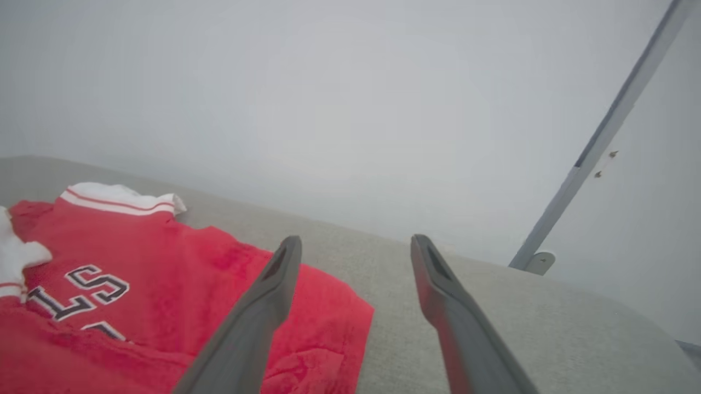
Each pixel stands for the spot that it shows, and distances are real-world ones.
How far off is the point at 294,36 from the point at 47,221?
0.385 m

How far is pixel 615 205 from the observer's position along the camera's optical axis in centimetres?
44.7

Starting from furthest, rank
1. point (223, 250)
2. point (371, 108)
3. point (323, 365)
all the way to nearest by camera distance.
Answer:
point (371, 108), point (223, 250), point (323, 365)

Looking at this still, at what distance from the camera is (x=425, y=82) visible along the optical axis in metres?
0.383

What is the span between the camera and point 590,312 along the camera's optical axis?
0.303m

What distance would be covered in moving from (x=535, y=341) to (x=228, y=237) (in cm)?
32.7

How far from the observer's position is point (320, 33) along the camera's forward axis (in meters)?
0.366

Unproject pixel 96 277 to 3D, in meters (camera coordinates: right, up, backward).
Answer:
(-0.236, -0.076, -0.243)

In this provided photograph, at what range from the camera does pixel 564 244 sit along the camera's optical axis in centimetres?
50.3

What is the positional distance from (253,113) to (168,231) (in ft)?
0.802

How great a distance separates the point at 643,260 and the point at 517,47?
0.499 meters

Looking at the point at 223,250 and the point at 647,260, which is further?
the point at 647,260

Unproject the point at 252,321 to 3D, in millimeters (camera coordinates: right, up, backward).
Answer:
(-24, -32, -67)

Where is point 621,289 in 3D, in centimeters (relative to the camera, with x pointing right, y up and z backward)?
(57.3, -19.5, -53.8)

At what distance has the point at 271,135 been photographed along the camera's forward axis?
0.469m

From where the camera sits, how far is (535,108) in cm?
38.0

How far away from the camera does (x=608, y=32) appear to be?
0.319 metres

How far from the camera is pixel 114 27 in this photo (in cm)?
40.5

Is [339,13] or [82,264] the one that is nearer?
[82,264]

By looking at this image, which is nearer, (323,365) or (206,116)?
(323,365)

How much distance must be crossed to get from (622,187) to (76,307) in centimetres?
72.6

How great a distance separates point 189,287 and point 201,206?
16.1 centimetres

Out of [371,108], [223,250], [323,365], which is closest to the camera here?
[323,365]
